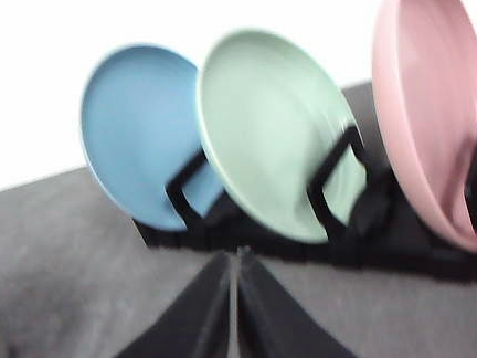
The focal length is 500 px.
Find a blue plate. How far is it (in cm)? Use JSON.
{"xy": [139, 123], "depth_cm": 54.1}
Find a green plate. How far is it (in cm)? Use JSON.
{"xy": [274, 114], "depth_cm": 48.0}
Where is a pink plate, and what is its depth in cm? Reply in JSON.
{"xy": [434, 97], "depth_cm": 40.0}
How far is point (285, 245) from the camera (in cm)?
44.3
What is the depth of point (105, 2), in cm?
74.6
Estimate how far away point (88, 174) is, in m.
0.82
